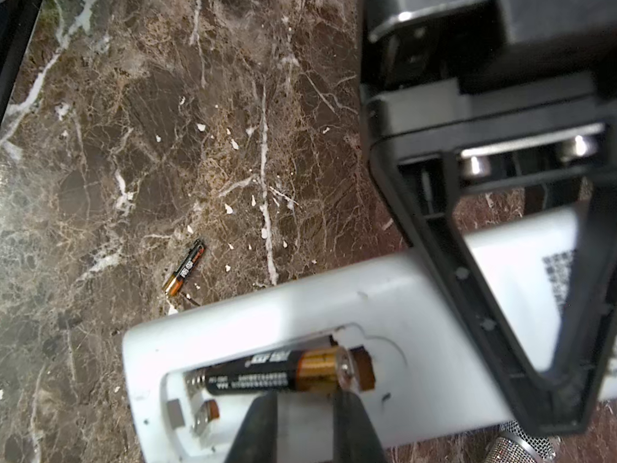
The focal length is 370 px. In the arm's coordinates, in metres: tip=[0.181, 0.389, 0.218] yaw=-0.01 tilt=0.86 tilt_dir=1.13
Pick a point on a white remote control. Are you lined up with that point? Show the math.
White remote control: at (350, 307)
Where the gripper would land if lowered vertically: (283, 407)
Error right in the picture ~ 0.014 m
Error up in the picture ~ 0.024 m
Picture right, in the arm's axes = (cos(yaw), sin(yaw)) = (cos(-0.01), sin(-0.01)) = (1.000, -0.010)
Picture up, in the arm's axes = (-sin(yaw), cos(yaw)) = (0.010, 1.000)
Move = error right * picture right + error up * picture up = 0.014 * (1.000, -0.010) + 0.024 * (0.010, 1.000) = (0.014, 0.024) m
Target = tip + move = (0.181, 0.389) + (0.014, 0.024) = (0.195, 0.413) m
Distance to move = sqrt(0.014**2 + 0.024**2) = 0.028 m
Lined up (within 0.02 m)? 0.028 >= 0.02, so no
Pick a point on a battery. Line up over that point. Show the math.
Battery: at (270, 371)
Where the gripper would land if lowered vertically: (283, 407)
Error right in the picture ~ -0.005 m
Error up in the picture ~ 0.009 m
Picture right, in the arm's axes = (cos(yaw), sin(yaw)) = (cos(-0.01), sin(-0.01)) = (1.000, -0.010)
Picture up, in the arm's axes = (-sin(yaw), cos(yaw)) = (0.010, 1.000)
Move = error right * picture right + error up * picture up = -0.005 * (1.000, -0.010) + 0.009 * (0.010, 1.000) = (-0.005, 0.009) m
Target = tip + move = (0.181, 0.389) + (-0.005, 0.009) = (0.176, 0.398) m
Distance to move = sqrt((-0.005)**2 + 0.009**2) = 0.010 m
Lined up to begin with (within 0.02 m)? 0.010 < 0.02, so yes
